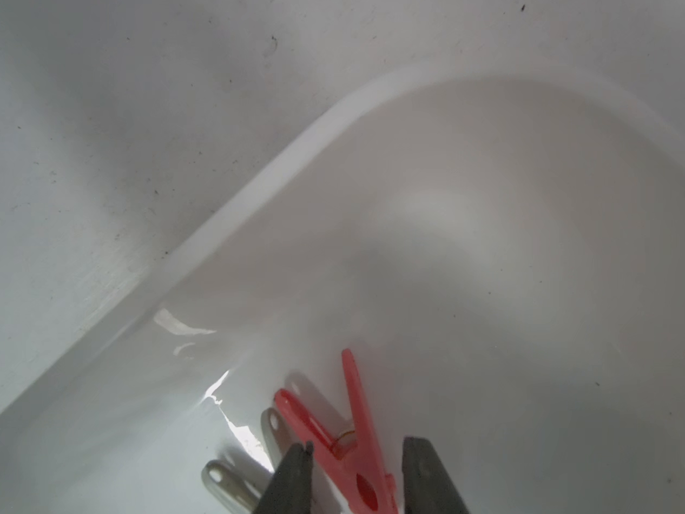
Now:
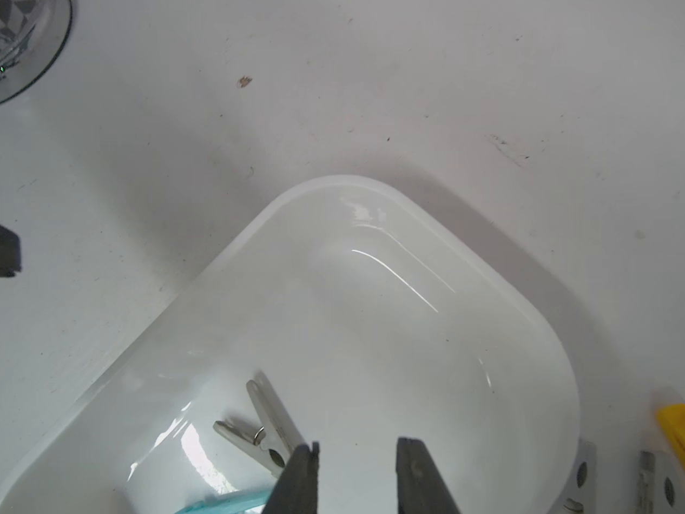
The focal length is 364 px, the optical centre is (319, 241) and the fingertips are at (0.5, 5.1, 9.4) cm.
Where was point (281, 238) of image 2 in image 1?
[336, 179]
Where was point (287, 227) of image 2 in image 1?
[344, 164]
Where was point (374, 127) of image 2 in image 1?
out of view
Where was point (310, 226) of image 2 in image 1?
[379, 167]
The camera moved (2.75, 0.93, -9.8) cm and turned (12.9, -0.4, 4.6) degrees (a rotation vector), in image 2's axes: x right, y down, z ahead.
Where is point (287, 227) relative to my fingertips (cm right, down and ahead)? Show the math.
Same point in image 1: (344, 164)
Lens distortion: small
Without the rotation = (344, 164) rotated by (-12.9, 0.4, -4.6) degrees = (343, 245)
Parallax in x = 343 - 287 = 56 px
Pixels from centre = 343 - 319 = 24 px
Depth = (focal length × move right - pixels from centre × move ahead) / parallax = (364 × 2.75 - 24 × (-9.8)) / 56 = (1001 - (-235.2)) / 56 = 1236.2 / 56 = 22.1 cm
Right of the camera = (x - centre x) × depth / focal length = (287 - 319) × 22.1 / 364 = -1.9 cm
Down from the camera = (y - centre y) × depth / focal length = (227 - 241) × 22.1 / 364 = -0.9 cm
From the fingertips = (right, down, depth) - fingertips = (-1.9, -0.9, 22.1) - (0.5, 5.1, 9.4) = (-2.4, -6.0, 12.7) cm
Would the fingertips close on that exact spot? no
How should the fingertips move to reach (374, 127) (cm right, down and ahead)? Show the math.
Same point in image 1: out of view, so can't triangulate
Estimated depth ≈ 26.1 cm
Right of the camera ≈ 3.9 cm
Down from the camera ≈ -7.6 cm
From the fingertips = (right, down, depth) - fingertips = (3.9, -7.6, 26.1) - (0.5, 5.1, 9.4) = (3.4, -12.7, 16.7) cm
Would the fingertips close on that exact spot? no
